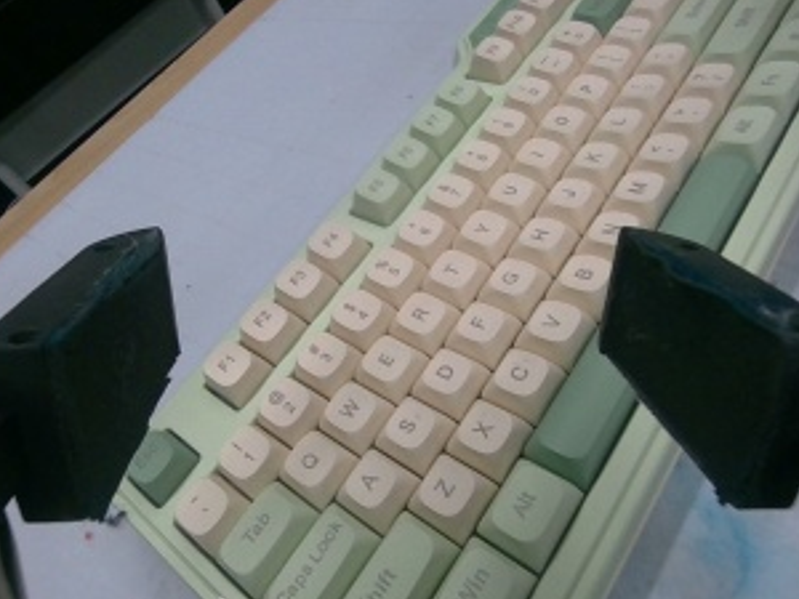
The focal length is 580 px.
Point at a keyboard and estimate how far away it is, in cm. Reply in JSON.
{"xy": [403, 459], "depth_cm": 16.0}
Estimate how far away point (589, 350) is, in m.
0.161
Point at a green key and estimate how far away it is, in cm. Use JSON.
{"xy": [254, 549], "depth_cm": 15.6}
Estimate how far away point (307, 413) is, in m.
0.176
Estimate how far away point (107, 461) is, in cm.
8.0
